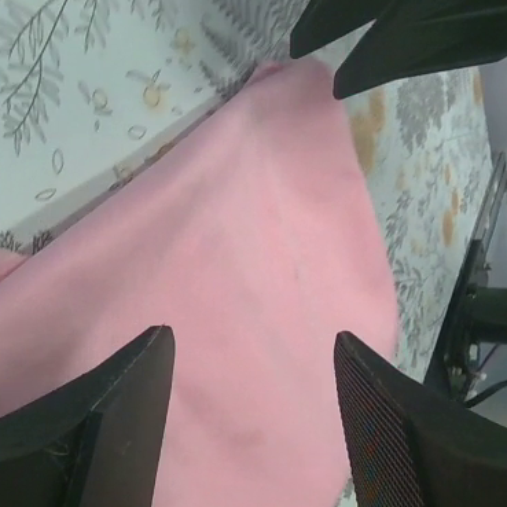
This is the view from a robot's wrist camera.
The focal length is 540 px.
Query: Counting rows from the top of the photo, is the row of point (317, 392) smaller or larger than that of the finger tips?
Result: larger
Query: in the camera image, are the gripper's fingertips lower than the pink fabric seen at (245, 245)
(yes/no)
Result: yes
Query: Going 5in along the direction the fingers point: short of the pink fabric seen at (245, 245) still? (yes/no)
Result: no
